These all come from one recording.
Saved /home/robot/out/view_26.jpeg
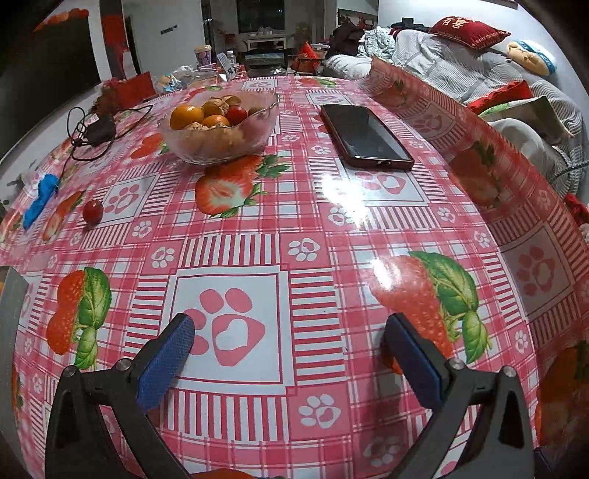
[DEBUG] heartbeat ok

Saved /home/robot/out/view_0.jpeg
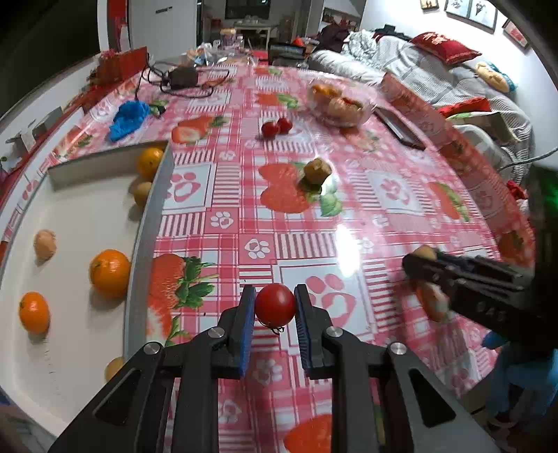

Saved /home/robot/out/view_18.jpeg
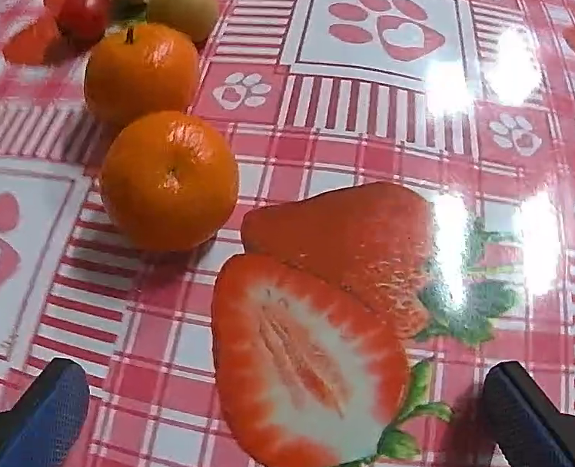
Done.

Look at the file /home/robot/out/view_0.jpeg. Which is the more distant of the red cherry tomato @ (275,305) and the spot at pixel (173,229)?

The spot at pixel (173,229).

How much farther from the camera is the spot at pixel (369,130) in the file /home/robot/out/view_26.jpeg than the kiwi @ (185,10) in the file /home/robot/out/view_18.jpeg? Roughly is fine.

3 inches.

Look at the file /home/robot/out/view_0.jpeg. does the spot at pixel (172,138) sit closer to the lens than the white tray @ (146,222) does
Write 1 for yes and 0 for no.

0

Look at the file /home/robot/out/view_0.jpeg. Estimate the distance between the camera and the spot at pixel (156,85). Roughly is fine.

Approximately 15 inches.

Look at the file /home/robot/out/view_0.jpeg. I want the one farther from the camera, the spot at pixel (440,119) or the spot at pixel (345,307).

The spot at pixel (440,119).

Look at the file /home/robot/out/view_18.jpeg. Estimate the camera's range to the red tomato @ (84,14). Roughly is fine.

Approximately 6 inches.

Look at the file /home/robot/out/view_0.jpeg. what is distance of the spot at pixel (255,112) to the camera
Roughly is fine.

Approximately 12 inches.

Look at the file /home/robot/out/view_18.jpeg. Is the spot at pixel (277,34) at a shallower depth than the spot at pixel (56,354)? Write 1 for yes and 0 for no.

0

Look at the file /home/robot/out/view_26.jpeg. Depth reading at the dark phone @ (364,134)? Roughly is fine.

Approximately 8 inches.

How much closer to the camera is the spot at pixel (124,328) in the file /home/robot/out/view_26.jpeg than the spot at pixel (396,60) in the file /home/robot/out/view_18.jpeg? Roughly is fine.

2 inches.

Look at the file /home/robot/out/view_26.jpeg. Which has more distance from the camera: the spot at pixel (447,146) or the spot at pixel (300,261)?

The spot at pixel (447,146).

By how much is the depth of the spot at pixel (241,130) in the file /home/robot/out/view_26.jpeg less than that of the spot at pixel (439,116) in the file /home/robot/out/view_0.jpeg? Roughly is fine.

7 inches.

